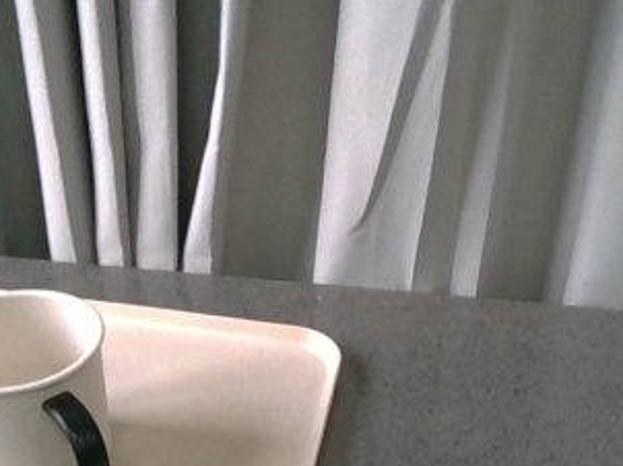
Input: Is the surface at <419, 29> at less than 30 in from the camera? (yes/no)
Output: yes
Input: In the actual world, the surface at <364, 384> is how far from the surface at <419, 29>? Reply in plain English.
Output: Straight-line distance, the surface at <364, 384> to the surface at <419, 29>: 9 in.
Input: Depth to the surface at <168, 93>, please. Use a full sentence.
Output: The surface at <168, 93> appears at a camera distance of 23 in.
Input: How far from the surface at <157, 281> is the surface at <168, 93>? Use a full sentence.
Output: The actual distance between the surface at <168, 93> and the surface at <157, 281> is close to 6 in.
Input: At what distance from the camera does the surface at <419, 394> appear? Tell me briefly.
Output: The surface at <419, 394> sits 21 in from the camera.
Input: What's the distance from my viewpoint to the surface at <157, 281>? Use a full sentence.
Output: From the lens, the surface at <157, 281> is about 26 in away.
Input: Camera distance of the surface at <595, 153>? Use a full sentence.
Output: Along the camera's viewing axis, the surface at <595, 153> is 23 in out.
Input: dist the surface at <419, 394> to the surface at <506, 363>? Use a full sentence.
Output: A straight line from the surface at <419, 394> to the surface at <506, 363> would be 3 in long.
